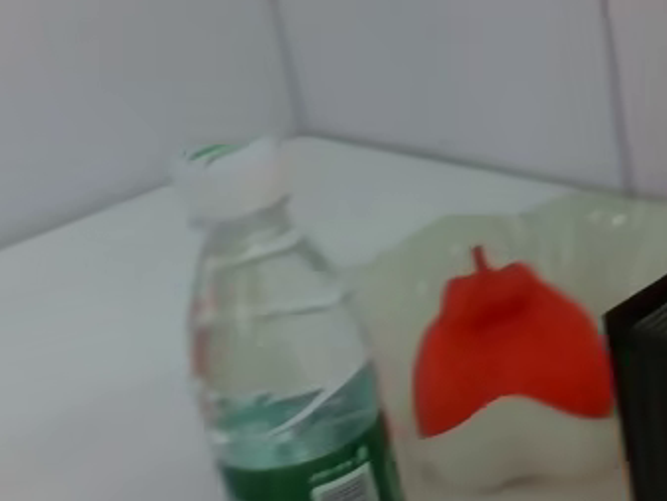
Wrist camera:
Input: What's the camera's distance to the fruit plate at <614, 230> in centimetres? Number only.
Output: 61.0
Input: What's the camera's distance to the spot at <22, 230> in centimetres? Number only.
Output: 97.4
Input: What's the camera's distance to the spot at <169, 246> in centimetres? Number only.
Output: 87.3
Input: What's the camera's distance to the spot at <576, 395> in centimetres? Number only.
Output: 48.3
